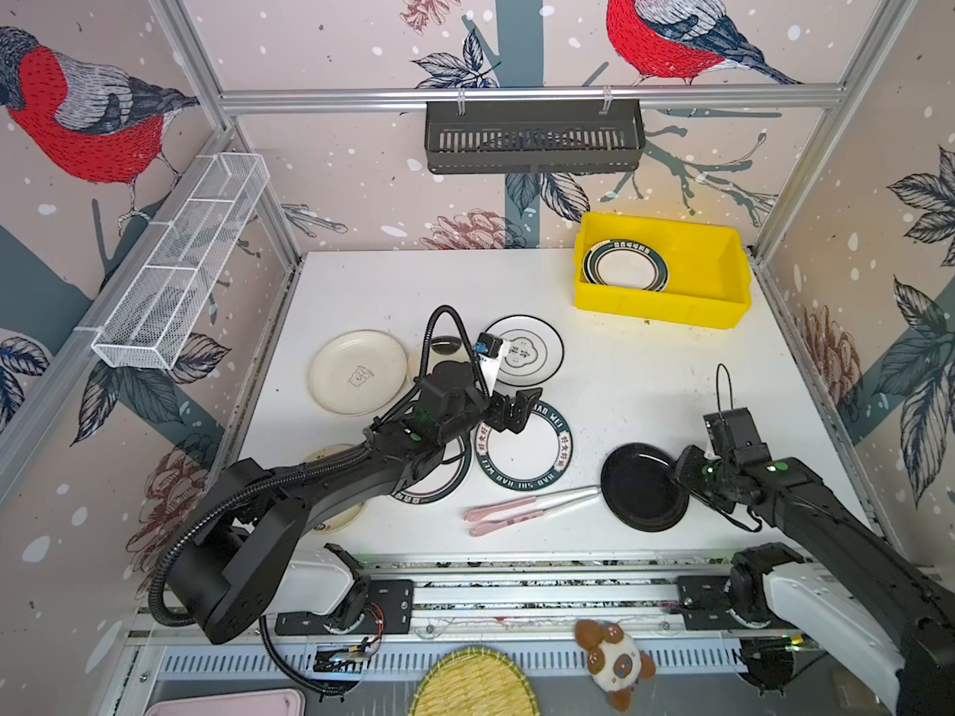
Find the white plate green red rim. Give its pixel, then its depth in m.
(625, 264), 1.206 m
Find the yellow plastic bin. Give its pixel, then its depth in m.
(709, 284), 1.175 m
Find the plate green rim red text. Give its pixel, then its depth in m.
(530, 458), 0.892 m
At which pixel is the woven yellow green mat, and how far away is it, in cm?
(466, 673), 68.1 cm
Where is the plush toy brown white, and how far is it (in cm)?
(617, 664), 66.8 cm
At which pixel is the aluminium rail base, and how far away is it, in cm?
(536, 608), 75.4 cm
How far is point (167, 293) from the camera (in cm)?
75.7
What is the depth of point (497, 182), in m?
1.148
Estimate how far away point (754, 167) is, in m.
1.107
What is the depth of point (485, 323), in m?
1.093
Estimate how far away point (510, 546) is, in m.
0.807
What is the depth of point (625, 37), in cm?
91.9
